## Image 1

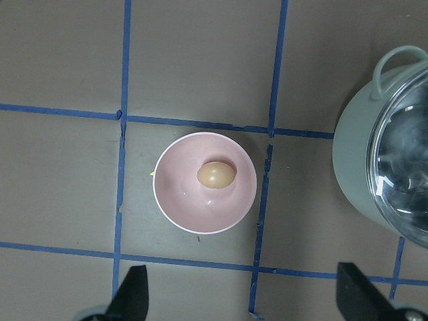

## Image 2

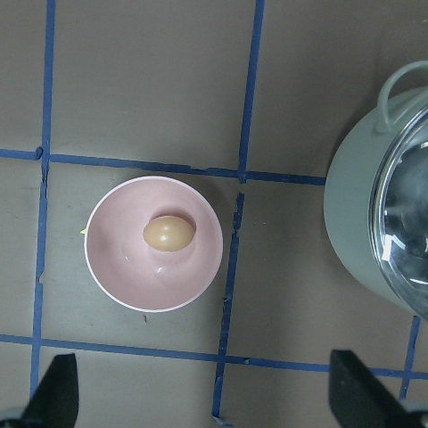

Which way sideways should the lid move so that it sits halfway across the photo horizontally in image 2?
left

